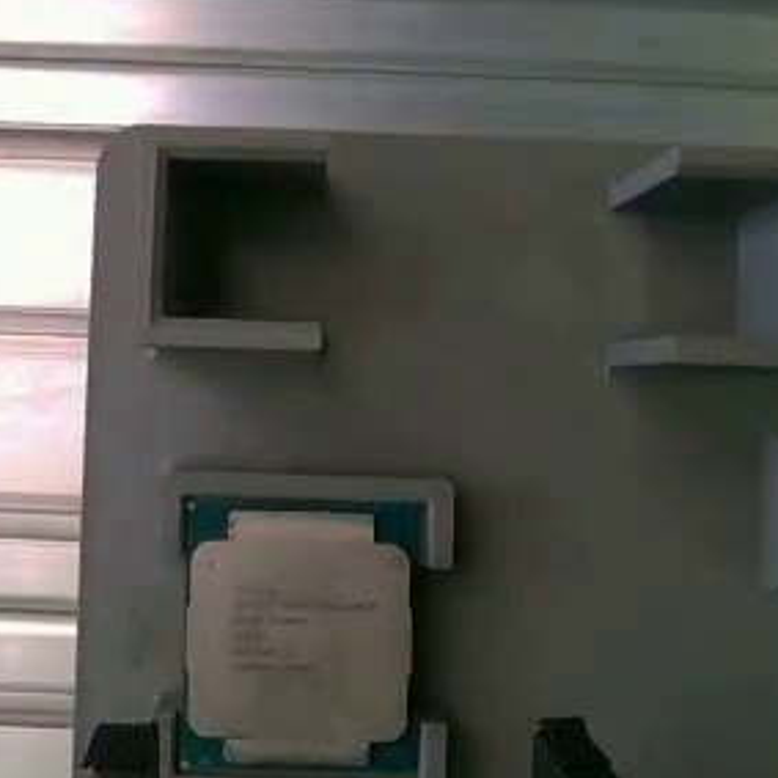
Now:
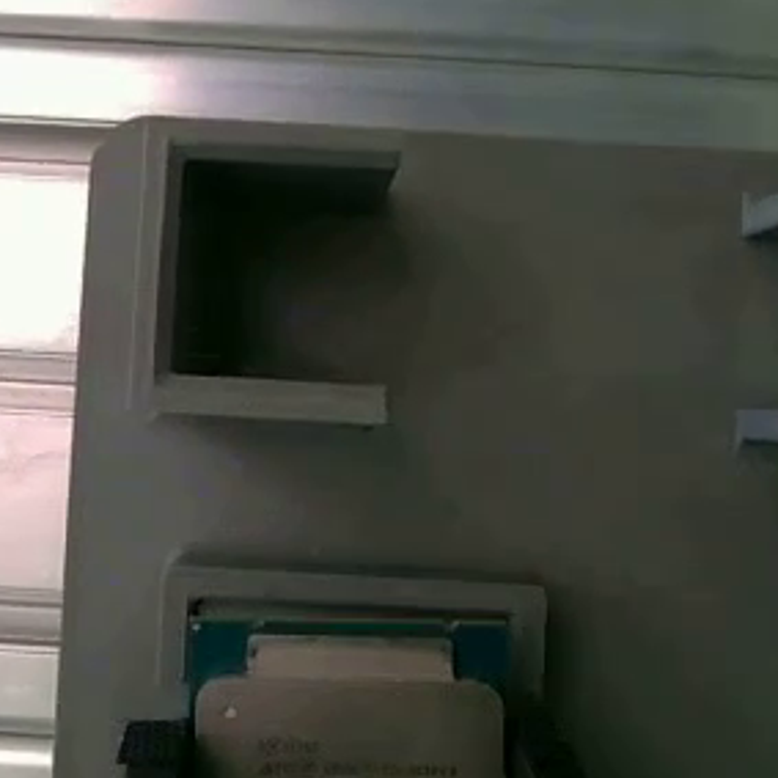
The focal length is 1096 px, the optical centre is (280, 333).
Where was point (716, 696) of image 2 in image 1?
[592, 567]
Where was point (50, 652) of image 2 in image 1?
[72, 545]
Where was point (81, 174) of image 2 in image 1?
[90, 169]
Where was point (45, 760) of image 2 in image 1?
[69, 630]
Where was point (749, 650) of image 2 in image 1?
[618, 530]
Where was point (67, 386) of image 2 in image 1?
[80, 337]
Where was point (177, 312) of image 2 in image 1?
[165, 269]
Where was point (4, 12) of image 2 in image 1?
[24, 41]
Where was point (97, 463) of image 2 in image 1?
[106, 394]
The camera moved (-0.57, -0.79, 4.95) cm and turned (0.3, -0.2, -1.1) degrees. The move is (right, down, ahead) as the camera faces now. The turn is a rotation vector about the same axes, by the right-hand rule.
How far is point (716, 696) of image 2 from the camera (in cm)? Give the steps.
In image 1: (592, 567)
Lens distortion: small
Corrected for the turn = (592, 567) rotated by (-0.3, 0.2, 1.1) degrees = (592, 579)
Parallax in x = 592 - 716 = -124 px
Pixels from centre = 592 - 280 = 312 px
Depth = (focal length * move right - pixels from centre * move ahead) / parallax = (1096 * (-0.57) - 312 * 4.95) / (-124) = (-624.72 - 1544.4) / (-124) = -2169.12 / (-124) = 17.5 cm
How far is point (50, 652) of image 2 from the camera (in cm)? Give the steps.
In image 1: (72, 545)
Lens distortion: small
Corrected for the turn = (72, 545) rotated by (-0.3, 0.2, 1.1) degrees = (72, 547)
Parallax in y = 547 - 652 = -105 px
Pixels from centre = 547 - 333 = 214 px
Depth = (focal length * move down - pixels from centre * move ahead) / parallax = (1096 * (-0.79) - 214 * 4.95) / (-105) = (-865.84 - 1059.3) / (-105) = -1925.14 / (-105) = 18.3 cm
